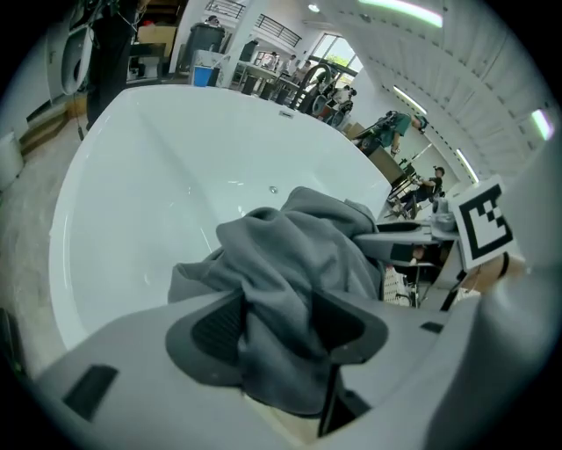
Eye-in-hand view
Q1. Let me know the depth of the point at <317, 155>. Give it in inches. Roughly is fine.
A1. Looking through the camera, the point at <317, 155> is about 41 inches away.

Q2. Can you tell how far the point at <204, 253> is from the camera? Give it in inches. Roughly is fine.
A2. The picture puts the point at <204, 253> at a depth of 19 inches.

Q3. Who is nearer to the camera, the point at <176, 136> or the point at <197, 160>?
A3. The nearer to the camera, of the point at <176, 136> and the point at <197, 160>, is the point at <176, 136>.

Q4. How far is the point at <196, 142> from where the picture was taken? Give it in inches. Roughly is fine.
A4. Looking through the camera, the point at <196, 142> is about 18 inches away.

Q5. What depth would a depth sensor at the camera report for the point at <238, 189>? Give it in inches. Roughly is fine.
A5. Measured from the camera, the point at <238, 189> is 29 inches away.

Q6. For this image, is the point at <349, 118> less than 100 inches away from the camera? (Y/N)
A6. N

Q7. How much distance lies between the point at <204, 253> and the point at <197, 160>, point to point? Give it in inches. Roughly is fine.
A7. The straight-line distance between the point at <204, 253> and the point at <197, 160> is 16 inches.

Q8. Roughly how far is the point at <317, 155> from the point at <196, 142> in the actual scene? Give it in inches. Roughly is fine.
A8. The point at <196, 142> lies at a distance from the point at <317, 155> of about 37 inches.

